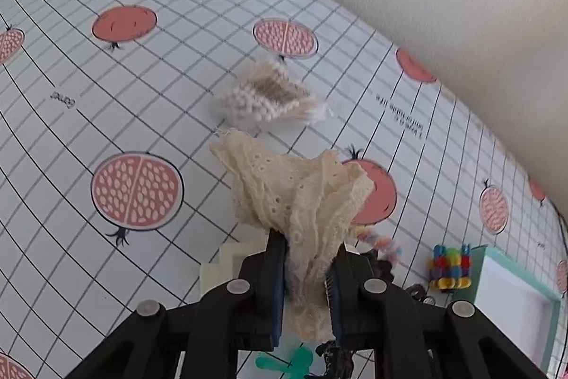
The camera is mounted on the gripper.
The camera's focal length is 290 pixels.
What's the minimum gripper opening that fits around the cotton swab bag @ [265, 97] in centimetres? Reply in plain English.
My estimate is 7.5 centimeters.
